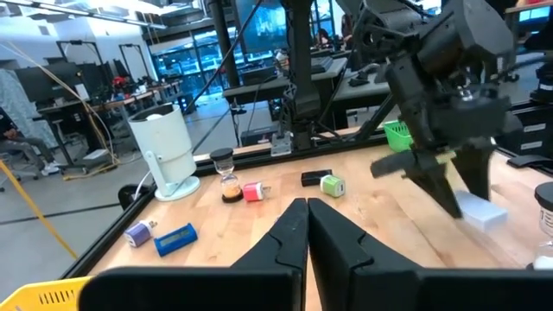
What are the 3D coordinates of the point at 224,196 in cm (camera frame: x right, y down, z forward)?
(-10.8, 7.6, 55.7)

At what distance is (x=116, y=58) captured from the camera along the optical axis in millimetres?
4365

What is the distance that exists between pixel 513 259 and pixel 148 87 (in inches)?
187.46

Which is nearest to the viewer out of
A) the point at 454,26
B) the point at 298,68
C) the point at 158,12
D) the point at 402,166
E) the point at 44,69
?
the point at 454,26

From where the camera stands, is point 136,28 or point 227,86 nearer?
point 227,86

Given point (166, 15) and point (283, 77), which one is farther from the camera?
point (166, 15)

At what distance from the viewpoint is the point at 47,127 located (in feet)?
11.93

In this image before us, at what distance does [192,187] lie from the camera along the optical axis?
0.63 m

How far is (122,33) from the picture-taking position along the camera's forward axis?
4.35 meters

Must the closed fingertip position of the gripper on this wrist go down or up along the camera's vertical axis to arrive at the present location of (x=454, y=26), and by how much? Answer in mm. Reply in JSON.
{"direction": "up", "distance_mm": 148}

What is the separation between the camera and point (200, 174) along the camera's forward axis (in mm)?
695

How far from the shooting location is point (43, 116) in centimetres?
341.8

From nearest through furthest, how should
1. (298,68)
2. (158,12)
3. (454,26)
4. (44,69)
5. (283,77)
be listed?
(454,26) < (298,68) < (283,77) < (44,69) < (158,12)

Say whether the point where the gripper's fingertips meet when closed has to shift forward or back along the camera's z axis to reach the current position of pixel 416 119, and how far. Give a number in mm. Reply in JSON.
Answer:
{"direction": "forward", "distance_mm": 221}

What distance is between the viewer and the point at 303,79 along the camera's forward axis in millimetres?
617

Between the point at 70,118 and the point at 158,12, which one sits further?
the point at 158,12

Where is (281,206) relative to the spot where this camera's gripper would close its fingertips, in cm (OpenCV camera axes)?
(-0.6, 6.6, 38.8)

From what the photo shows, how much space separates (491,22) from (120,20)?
5129 mm

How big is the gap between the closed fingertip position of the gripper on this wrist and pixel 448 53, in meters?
0.27

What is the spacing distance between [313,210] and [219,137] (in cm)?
343.5

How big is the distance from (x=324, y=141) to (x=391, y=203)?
30.1 centimetres

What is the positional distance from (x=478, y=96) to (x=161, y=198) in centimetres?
58.3

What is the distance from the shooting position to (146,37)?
4495 millimetres

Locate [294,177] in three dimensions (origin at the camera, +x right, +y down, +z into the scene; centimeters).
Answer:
(3.3, 4.0, 59.2)

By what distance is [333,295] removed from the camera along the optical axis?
7.2 cm

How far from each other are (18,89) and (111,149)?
4.143 feet

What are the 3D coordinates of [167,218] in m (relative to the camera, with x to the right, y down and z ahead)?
(-0.214, 0.115, 0.536)
